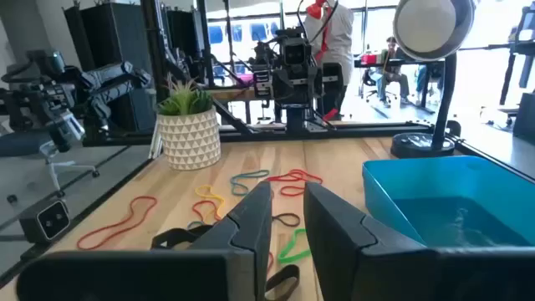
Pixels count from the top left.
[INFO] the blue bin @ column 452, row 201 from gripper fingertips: 16.9 inches
